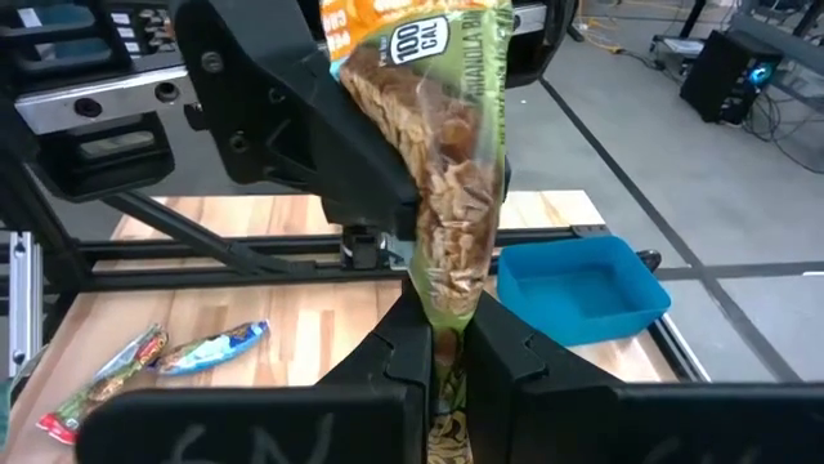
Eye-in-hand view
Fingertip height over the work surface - 35.9 cm
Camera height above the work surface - 44.7 cm
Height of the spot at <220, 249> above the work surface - 6.9 cm
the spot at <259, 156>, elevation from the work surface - 37.1 cm
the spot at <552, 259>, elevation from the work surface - 3.8 cm
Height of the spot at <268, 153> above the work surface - 37.2 cm
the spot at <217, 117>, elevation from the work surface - 38.5 cm
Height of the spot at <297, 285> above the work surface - 0.0 cm
